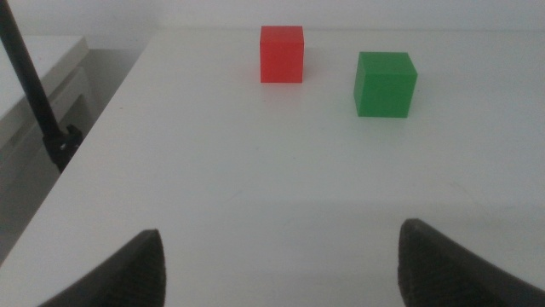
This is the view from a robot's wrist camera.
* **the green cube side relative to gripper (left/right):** right
